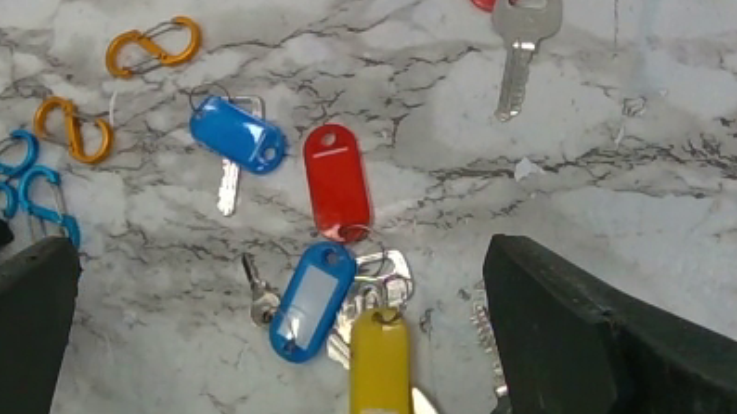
**With respect to the gripper, is the keys @ (x=375, y=388) located on the left or on the right? Answer in JSON.**
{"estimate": "right"}

**How much more must the gripper move forward for its fingers to be level with the keys @ (x=375, y=388), in mm? Answer in JSON.**
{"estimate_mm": 21}

